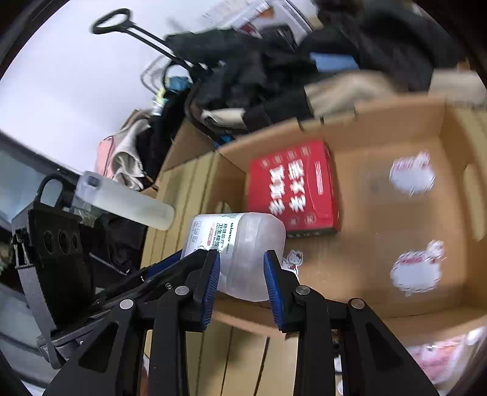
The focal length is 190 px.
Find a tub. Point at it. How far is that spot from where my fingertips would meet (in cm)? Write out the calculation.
Where the fingertips would meet: at (241, 258), depth ~ 12.9 cm
Tub: at (243, 246), depth ~ 11.8 cm
Forward = object depth - fingertip depth = 11.8 - 12.9 = -1.1 cm
Right of the fingertips ~ 0.1 cm
Down from the fingertips ~ -1.1 cm
Distance = sqrt(forward**2 + right**2 + down**2) = sqrt((-1.1)**2 + 0.1**2 + (-1.1)**2) = 1.6 cm
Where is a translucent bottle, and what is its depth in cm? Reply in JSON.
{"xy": [127, 199], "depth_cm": 32.4}
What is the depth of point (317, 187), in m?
0.179
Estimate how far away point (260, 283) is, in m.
0.112
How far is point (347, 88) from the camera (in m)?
0.219
